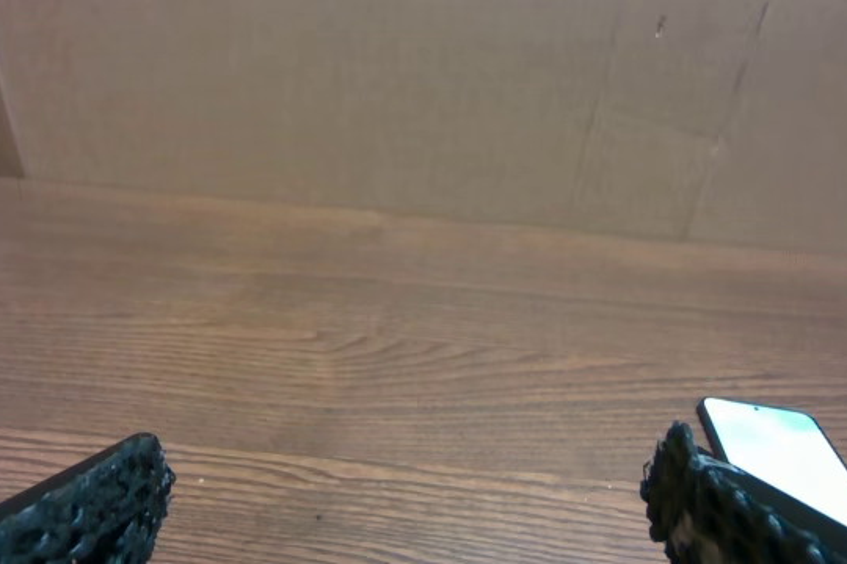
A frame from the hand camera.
**Question:** How far away is the phone at (767,439) from the hand's fingertips (cm)?
**Answer:** 33 cm

